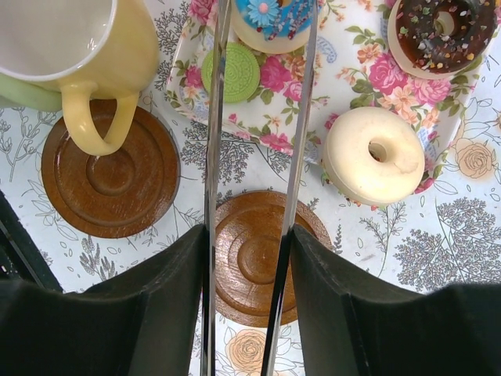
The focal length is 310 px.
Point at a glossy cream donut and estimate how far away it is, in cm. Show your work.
Pixel: (365, 132)
Edge pixels: (327, 137), (422, 175)
Apparent span = √((422 - 327)² + (175 - 137)²) = 102 px
Actual span ≈ 6.7 cm
Distance = focal length · actual span / apparent span = 310 · 6.7 / 102 = 20.4 cm
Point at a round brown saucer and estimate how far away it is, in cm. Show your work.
Pixel: (110, 196)
Edge pixels: (44, 184), (179, 165)
Apparent span = √((179 - 44)² + (184 - 165)²) = 136 px
Actual span ≈ 11.0 cm
Distance = focal length · actual span / apparent span = 310 · 11.0 / 136 = 25.1 cm
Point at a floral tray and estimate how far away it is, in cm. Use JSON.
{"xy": [357, 72], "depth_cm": 23.3}
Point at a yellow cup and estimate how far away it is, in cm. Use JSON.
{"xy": [105, 55], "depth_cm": 15.0}
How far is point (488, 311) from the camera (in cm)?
3.2
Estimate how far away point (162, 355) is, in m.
0.077
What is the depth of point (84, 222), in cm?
24.4
